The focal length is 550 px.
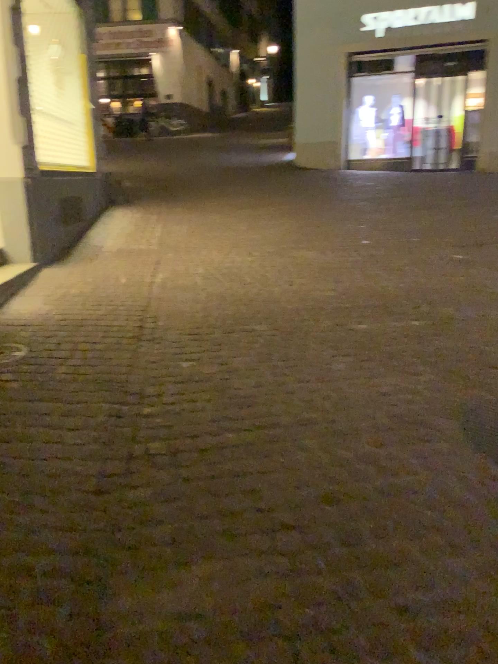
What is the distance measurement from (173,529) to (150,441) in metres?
0.59

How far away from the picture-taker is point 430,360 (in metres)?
3.15

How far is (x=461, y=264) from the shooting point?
5.00 meters

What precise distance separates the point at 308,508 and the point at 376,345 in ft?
5.19

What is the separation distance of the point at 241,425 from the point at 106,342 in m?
1.29

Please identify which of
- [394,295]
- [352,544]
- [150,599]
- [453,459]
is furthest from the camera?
[394,295]

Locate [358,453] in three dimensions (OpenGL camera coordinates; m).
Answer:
(0.46, -0.54, -2.31)

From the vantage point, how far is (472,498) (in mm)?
2027

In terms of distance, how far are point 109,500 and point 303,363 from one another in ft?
4.78

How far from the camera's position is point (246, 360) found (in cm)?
321

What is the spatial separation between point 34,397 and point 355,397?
1615 mm

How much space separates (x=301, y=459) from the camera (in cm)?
229

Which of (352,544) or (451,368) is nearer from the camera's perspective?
(352,544)

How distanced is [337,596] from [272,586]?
0.64ft

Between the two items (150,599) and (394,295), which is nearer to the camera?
(150,599)

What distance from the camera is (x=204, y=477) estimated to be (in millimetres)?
2189

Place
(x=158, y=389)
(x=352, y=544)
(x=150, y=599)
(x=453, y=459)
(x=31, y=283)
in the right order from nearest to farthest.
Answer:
1. (x=150, y=599)
2. (x=352, y=544)
3. (x=453, y=459)
4. (x=158, y=389)
5. (x=31, y=283)

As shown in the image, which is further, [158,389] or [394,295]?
[394,295]

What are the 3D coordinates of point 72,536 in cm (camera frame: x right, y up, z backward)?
(-60, -72, -187)

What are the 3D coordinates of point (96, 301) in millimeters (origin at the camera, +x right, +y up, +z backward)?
(-1155, 181, -4176)

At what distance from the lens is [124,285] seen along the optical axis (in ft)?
14.9

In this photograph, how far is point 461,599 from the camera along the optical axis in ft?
5.32

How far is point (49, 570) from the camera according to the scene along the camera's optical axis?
1.73m
